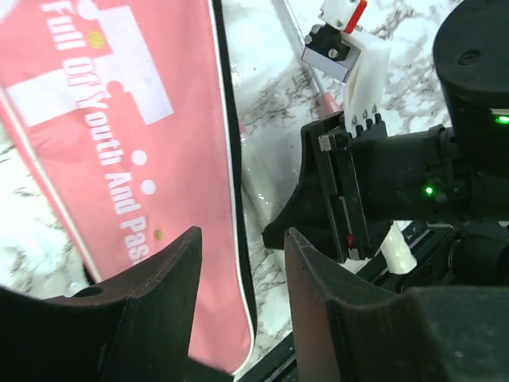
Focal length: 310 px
**How much more forward travel do the fingers need to be level with the pink bag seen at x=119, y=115? Measure in centimeters. Round it.**
10

**The gripper needs to line up with the pink bag; what side-to-side move does that take? Measure in centimeters. Round it. Use signs: + is right.**
-9

